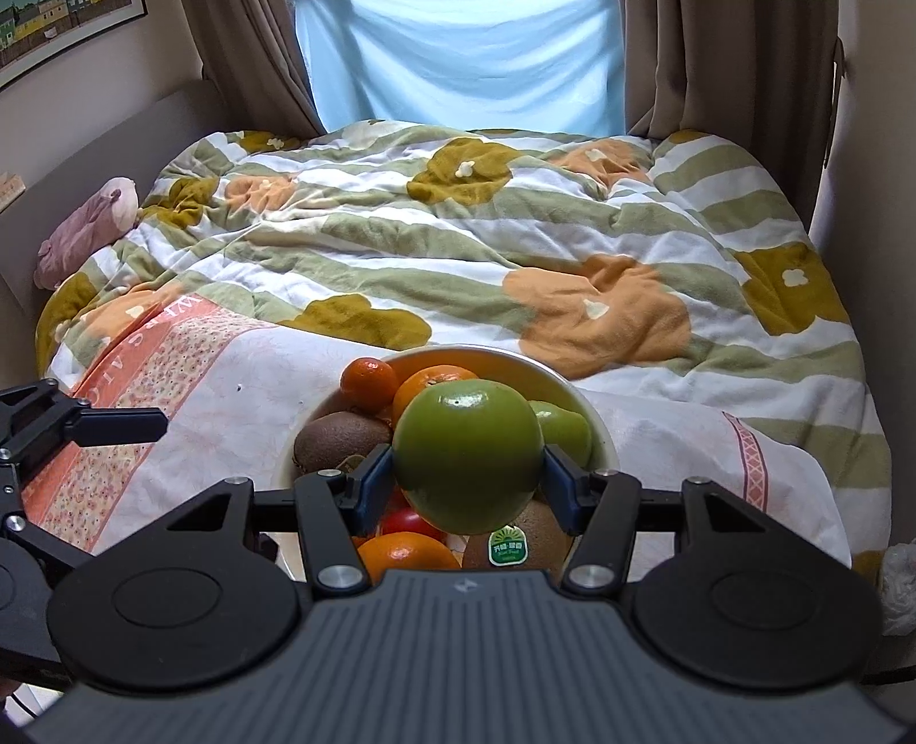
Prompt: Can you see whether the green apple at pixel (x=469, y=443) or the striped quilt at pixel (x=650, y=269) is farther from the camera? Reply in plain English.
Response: Looking at the green apple at pixel (x=469, y=443) and the striped quilt, the one further back is the striped quilt.

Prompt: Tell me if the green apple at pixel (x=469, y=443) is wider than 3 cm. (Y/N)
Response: Y

